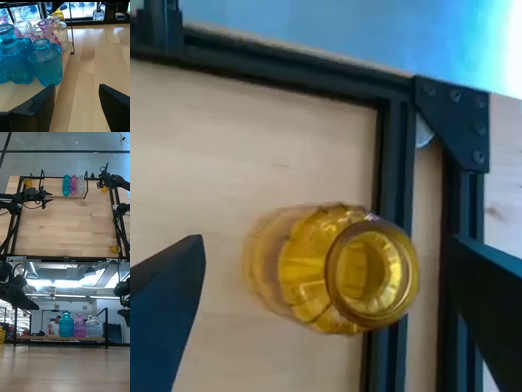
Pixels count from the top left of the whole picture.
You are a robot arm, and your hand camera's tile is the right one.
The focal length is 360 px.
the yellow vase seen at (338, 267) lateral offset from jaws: 7 millimeters right
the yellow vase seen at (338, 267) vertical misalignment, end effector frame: 11 millimeters down
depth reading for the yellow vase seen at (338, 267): 125 millimeters
